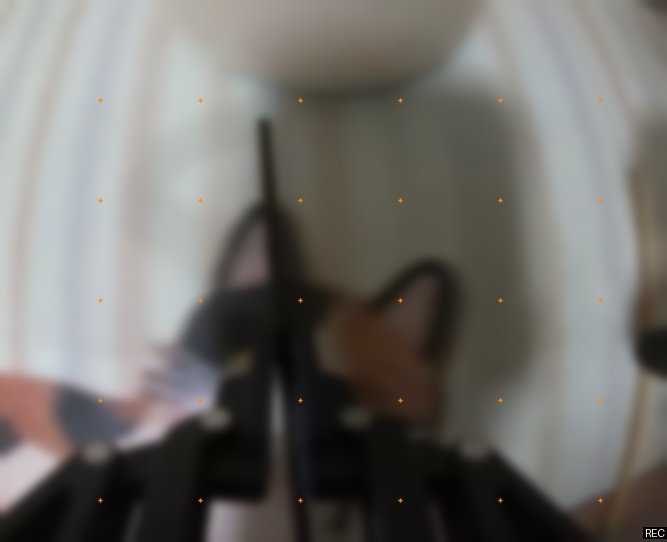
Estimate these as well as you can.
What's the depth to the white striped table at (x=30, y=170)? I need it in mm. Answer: 146 millimeters
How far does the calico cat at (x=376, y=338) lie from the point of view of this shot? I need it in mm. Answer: 149 millimeters
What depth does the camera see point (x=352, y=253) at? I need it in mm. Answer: 152 millimeters
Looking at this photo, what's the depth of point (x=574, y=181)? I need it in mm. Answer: 162 millimeters
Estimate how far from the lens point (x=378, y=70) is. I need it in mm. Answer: 141 millimeters
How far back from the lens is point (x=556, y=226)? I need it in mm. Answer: 159 millimeters
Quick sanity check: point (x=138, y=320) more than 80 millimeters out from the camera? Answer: Yes
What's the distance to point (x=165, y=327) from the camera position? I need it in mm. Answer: 144 millimeters
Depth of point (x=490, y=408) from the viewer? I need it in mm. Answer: 149 millimeters
